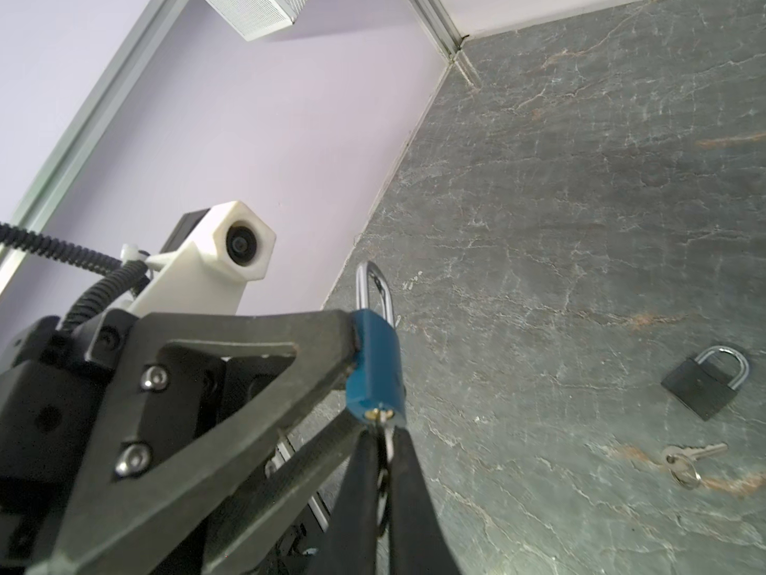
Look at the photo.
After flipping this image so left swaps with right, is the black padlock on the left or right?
Left
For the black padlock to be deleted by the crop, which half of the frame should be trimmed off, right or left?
Right
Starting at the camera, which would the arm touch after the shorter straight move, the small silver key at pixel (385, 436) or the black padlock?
The small silver key
